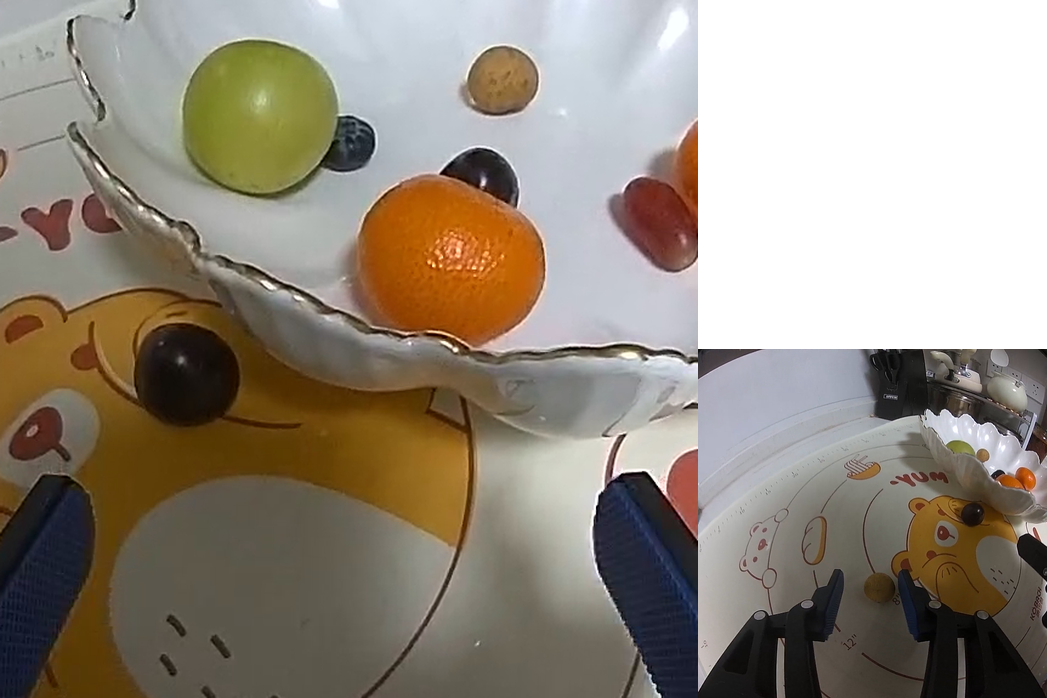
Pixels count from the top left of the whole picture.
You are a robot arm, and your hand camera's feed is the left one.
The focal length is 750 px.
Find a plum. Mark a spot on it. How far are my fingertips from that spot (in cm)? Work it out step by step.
Where the fingertips would meet: pixel (348, 482), depth ≈ 12.9 cm
Plum: pixel (186, 371), depth ≈ 18.3 cm
Forward = object depth - fingertip depth = 18.3 - 12.9 = 5.4 cm
Right of the fingertips ≈ -4.0 cm
Down from the fingertips ≈ -1.3 cm
Straight-line distance = sqrt(forward^2 + right^2 + down^2) = sqrt(5.4^2 + (-4.0)^2 + (-1.3)^2) = 6.8 cm
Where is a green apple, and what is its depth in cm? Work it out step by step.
Pixel: (260, 115)
Edges: (183, 93), (332, 142)
Size in the image = sqrt((332 - 183)^2 + (142 - 93)^2) = 157 px
Physical size ≈ 4.9 cm
Distance = focal length * physical size / size in the image = 750 * 4.9 / 157 = 23.4 cm
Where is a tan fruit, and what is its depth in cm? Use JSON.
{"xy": [503, 76], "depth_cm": 26.8}
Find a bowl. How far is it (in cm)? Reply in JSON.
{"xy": [573, 11], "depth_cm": 31.3}
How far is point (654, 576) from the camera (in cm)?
8.9
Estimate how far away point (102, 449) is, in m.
0.19
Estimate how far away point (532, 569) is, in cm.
16.4
